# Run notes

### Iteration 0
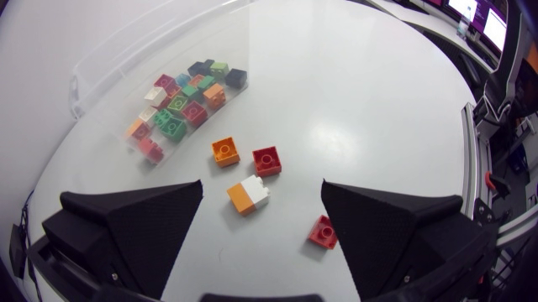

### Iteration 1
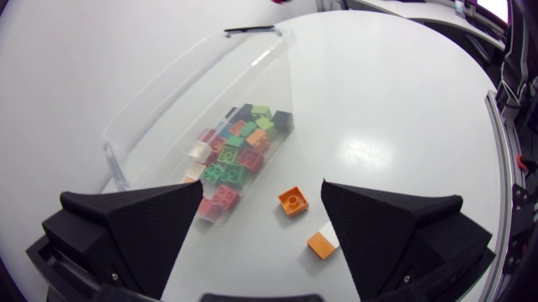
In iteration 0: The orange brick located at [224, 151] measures 3.4 cm across.
